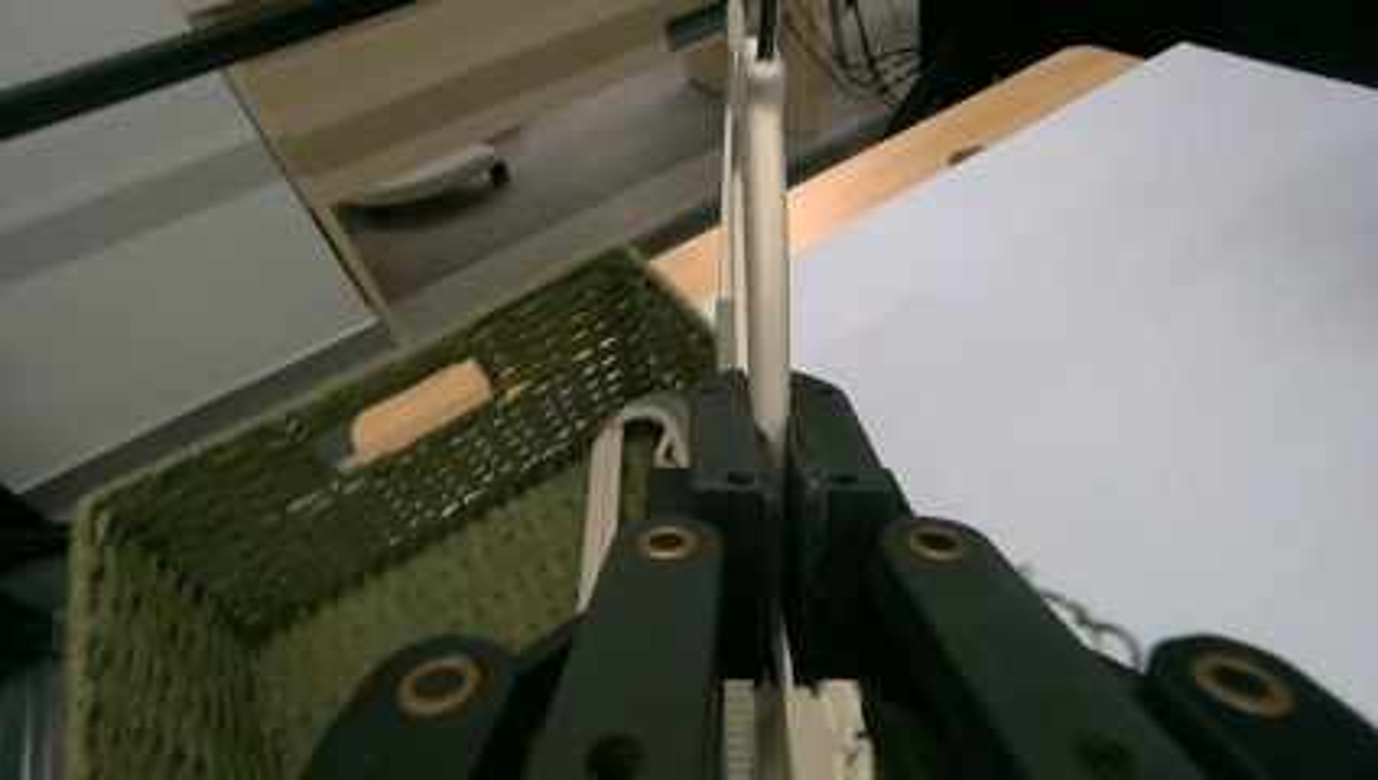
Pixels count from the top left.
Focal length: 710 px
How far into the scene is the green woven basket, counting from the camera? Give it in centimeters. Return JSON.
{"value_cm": 34.1}

